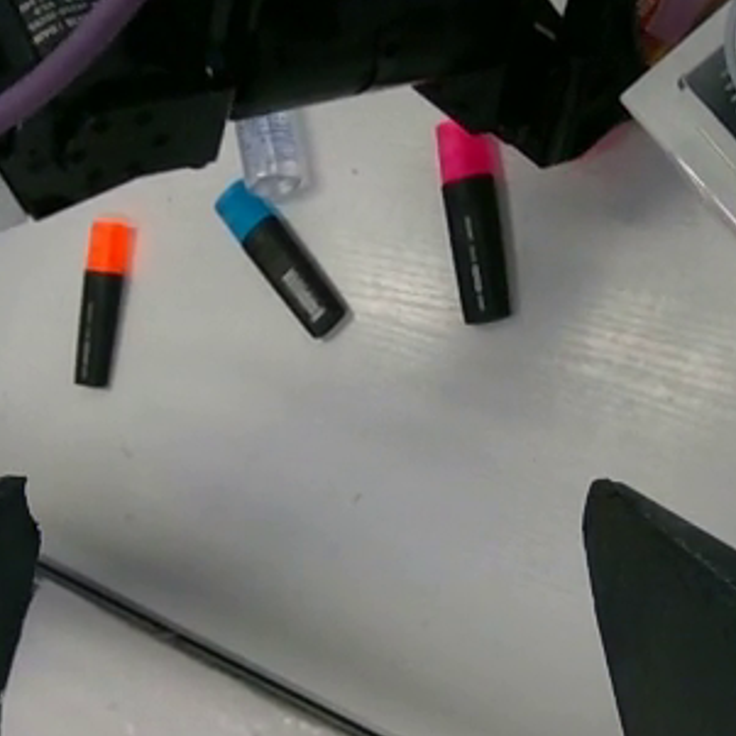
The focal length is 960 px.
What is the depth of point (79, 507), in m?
0.61
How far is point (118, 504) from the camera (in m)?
0.60
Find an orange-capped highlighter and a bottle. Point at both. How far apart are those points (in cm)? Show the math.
Orange-capped highlighter: pixel (113, 235), depth ~ 60.2 cm
Bottle: pixel (270, 138), depth ~ 53.8 cm
Gap in the image plane ~ 11.3 cm
Depth gap = 60.2 - 53.8 = 6.4 cm
Straight-line distance = sqrt(gap in the image plane**2 + depth gap**2) = sqrt(11.3**2 + 6.4**2) = 13.0 cm
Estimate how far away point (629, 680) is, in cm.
12.5
